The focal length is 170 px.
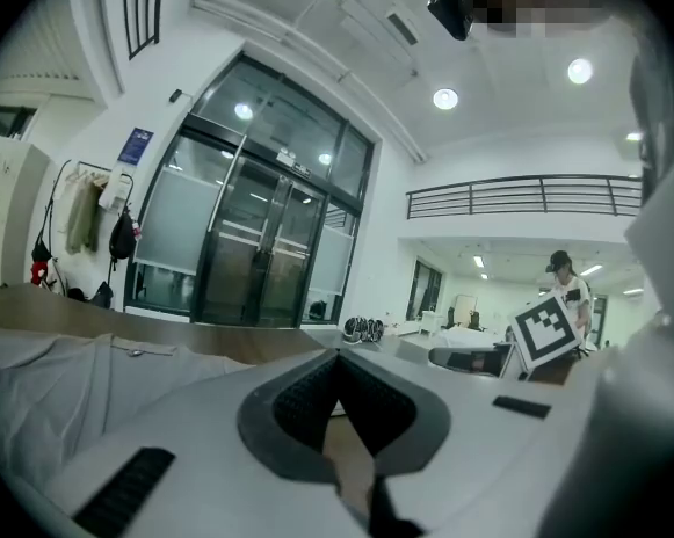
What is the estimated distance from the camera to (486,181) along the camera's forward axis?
109.15 inches

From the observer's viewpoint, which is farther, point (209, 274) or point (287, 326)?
point (287, 326)

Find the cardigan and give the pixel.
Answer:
(70,369)

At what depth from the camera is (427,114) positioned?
2981 millimetres

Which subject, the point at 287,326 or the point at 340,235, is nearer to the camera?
the point at 287,326

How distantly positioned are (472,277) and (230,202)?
811.5 cm

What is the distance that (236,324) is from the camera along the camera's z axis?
91.56 inches

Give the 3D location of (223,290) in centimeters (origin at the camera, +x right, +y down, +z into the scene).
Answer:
(-157.3, 31.0, 217.6)

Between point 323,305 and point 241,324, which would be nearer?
point 241,324

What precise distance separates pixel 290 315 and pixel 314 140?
3250 mm

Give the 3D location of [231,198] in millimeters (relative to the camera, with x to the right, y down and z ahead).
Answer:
(-1451, -959, 2086)

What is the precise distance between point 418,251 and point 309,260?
338.3cm

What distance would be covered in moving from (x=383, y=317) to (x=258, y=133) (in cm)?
421.2

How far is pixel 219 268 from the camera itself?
6.925 ft

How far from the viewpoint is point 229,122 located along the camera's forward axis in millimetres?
1865

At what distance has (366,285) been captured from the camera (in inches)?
137.96

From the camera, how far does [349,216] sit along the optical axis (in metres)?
3.558

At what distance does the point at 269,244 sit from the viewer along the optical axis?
8.254 ft
